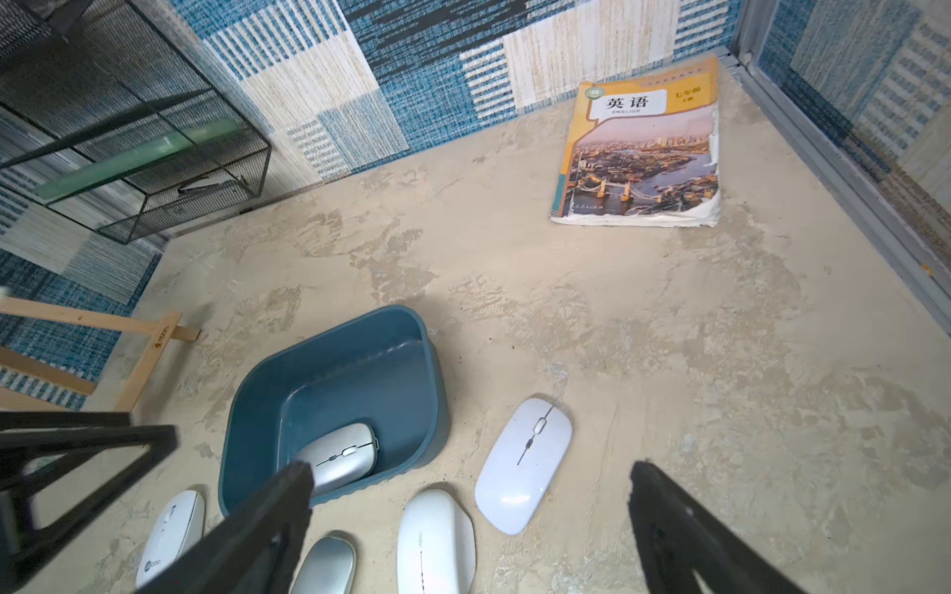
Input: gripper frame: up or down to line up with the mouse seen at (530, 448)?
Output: down
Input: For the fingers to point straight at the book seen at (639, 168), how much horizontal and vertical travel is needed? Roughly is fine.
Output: right by 8 in / up by 1 in
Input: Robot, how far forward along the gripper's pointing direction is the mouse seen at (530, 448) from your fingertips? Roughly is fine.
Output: approx. 6 in
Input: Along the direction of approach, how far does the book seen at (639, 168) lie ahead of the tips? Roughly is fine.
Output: approx. 15 in
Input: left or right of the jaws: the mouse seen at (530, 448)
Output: right
